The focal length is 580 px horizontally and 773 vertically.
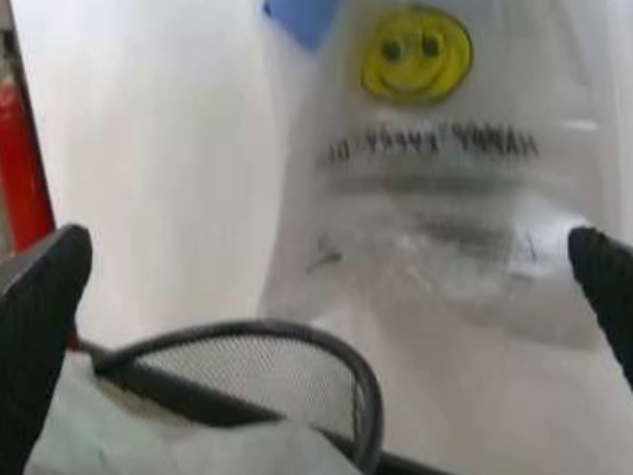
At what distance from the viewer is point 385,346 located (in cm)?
60.4

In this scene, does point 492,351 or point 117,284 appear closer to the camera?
point 492,351

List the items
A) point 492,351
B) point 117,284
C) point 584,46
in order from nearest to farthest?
point 584,46 → point 492,351 → point 117,284

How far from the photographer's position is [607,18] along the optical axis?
1.296 ft

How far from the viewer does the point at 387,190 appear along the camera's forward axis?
52.6 cm

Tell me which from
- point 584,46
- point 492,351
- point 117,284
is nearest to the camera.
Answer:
point 584,46

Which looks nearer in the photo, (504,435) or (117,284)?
(504,435)

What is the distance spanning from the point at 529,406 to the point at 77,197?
30.32 inches

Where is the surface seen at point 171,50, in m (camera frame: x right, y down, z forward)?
(-0.188, -0.179, 0.722)

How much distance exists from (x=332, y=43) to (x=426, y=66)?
3.56 inches

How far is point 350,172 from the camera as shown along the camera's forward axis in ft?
1.727

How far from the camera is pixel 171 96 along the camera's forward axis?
74.2 centimetres

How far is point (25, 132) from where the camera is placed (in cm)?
105.4

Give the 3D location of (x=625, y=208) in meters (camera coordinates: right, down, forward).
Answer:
(0.220, -0.016, 0.433)

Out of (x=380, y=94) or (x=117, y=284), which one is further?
(x=117, y=284)

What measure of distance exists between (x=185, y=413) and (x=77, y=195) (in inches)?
13.60

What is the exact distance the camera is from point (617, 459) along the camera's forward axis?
18.79 inches

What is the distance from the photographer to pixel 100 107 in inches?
33.69

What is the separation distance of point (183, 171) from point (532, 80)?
46.7 centimetres

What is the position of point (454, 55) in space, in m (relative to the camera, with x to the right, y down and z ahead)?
(0.110, -0.110, 0.476)

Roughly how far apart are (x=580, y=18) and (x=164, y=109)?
1.722 feet

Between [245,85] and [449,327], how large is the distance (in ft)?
0.985

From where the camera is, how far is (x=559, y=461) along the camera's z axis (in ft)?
1.662
